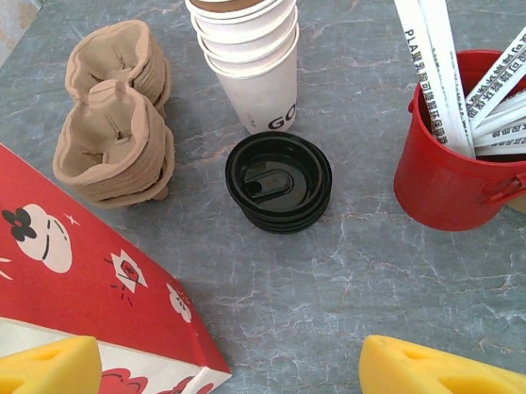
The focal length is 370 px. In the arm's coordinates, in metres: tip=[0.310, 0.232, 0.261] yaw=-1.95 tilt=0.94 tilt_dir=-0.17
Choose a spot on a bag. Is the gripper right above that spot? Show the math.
Bag: pixel (26, 272)
Going straight down, the gripper lands at: (310, 380)
Gap right in the picture: about -0.085 m
Gap up in the picture: about 0.032 m
Picture right, in the arm's axes = (cos(yaw), sin(yaw)) = (cos(-1.95), sin(-1.95)) = (-0.370, -0.929)
Picture up, in the arm's axes = (-sin(yaw), cos(yaw)) = (0.929, -0.370)
Move = gap right * picture right + gap up * picture up = -0.085 * (-0.370, -0.929) + 0.032 * (0.929, -0.370) = (0.061, 0.067) m
Target = tip + move = (0.310, 0.232) + (0.061, 0.067) = (0.371, 0.299) m
Distance to move = sqrt(0.061^2 + 0.067^2) = 0.091 m
Lined up (within 0.02 m)? 0.091 >= 0.02, so no
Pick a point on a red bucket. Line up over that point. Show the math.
Red bucket: pixel (452, 192)
Going straight down, the gripper lands at: (310, 380)
Gap right in the picture: about 0.119 m
Gap up in the picture: about 0.122 m
Picture right, in the arm's axes = (cos(yaw), sin(yaw)) = (cos(-1.95), sin(-1.95)) = (-0.370, -0.929)
Picture up, in the arm's axes = (-sin(yaw), cos(yaw)) = (0.929, -0.370)
Move = gap right * picture right + gap up * picture up = 0.119 * (-0.370, -0.929) + 0.122 * (0.929, -0.370) = (0.069, -0.156) m
Target = tip + move = (0.310, 0.232) + (0.069, -0.156) = (0.379, 0.076) m
Distance to move = sqrt(0.069^2 + (-0.156)^2) = 0.171 m
Lined up already (within 0.02 m)? 0.171 >= 0.02, so no
